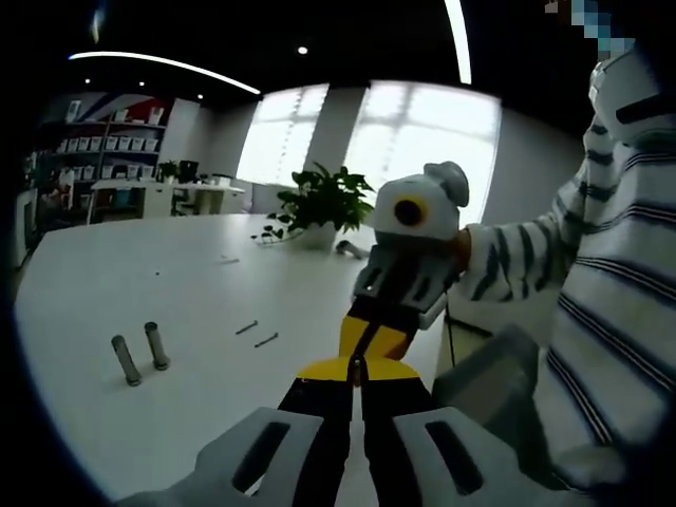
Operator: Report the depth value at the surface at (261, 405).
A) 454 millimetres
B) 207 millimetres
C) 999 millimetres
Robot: B
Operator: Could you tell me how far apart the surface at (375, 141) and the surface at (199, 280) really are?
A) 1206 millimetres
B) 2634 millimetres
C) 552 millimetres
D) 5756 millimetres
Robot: B
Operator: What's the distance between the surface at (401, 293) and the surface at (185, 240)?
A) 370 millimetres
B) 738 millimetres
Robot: B
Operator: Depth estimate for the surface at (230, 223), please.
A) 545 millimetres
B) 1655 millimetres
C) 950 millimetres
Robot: C
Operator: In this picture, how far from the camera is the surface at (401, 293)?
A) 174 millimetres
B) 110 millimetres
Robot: A
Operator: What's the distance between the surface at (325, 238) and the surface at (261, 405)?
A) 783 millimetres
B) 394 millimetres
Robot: A
